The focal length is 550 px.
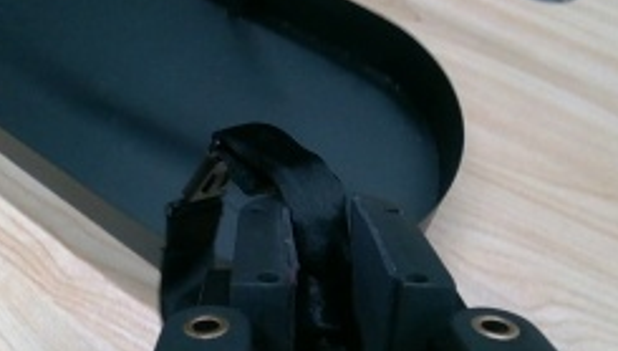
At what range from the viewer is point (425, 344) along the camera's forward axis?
0.251 feet

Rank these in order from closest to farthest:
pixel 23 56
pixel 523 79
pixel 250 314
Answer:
pixel 250 314 < pixel 23 56 < pixel 523 79

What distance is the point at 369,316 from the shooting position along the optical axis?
0.086 m

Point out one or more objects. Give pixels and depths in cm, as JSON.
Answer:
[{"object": "black strap", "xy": [296, 190], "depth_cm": 11.5}]

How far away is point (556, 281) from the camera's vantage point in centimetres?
22.2

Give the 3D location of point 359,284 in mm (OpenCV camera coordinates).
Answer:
(8, 19, 93)

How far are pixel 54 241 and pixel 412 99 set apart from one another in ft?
0.564

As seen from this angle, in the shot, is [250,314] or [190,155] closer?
[250,314]

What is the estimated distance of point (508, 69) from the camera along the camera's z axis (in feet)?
0.994

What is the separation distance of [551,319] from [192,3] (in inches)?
9.32

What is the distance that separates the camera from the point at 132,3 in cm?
30.3

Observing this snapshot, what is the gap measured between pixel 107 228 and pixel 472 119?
0.178m

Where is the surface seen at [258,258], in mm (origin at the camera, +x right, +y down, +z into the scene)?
(-8, 13, 83)

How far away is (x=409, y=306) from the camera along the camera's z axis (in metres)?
0.075

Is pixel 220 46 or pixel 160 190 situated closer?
pixel 160 190

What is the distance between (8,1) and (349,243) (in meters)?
0.277

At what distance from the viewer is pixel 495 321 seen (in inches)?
2.86

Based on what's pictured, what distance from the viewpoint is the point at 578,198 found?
251mm
